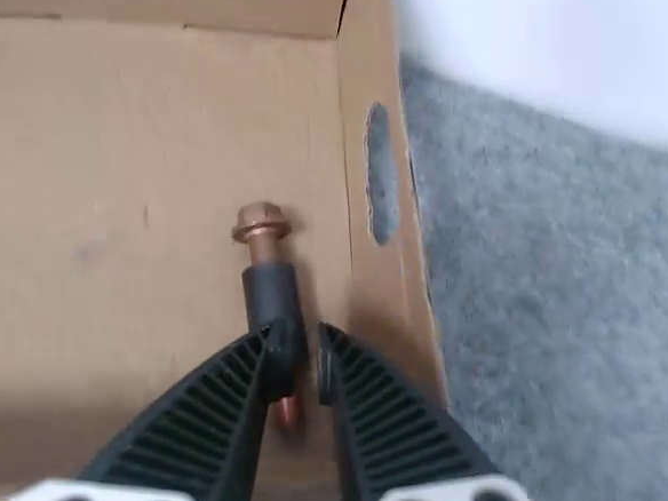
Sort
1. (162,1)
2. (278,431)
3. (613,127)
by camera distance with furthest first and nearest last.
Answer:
(613,127), (162,1), (278,431)

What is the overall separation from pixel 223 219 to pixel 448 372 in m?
0.09

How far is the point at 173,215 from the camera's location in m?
0.18

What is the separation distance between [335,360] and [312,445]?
0.05m

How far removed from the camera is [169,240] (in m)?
0.18

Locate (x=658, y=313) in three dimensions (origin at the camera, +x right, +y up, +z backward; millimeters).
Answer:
(122, -24, -194)

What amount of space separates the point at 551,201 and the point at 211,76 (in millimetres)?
142

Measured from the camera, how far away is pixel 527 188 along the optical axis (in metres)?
0.20

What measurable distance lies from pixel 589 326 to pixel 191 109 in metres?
0.17

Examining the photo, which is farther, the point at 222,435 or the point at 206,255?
the point at 206,255

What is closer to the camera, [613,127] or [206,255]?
[206,255]

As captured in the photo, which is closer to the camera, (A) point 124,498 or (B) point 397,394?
(A) point 124,498

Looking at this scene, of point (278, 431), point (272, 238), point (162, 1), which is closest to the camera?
point (278, 431)

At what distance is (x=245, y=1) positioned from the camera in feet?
0.63

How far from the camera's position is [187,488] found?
0.08 m

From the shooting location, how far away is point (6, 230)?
6.73 inches

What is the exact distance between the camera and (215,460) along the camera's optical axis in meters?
0.09

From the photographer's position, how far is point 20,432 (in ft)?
0.50

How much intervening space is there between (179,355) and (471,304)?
10.2cm

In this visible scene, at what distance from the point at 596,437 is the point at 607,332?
38 mm

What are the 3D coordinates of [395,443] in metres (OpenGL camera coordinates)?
(0.011, -0.034, -0.091)

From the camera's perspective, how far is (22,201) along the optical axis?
175mm

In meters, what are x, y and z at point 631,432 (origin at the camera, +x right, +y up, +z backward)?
(0.102, -0.062, -0.177)
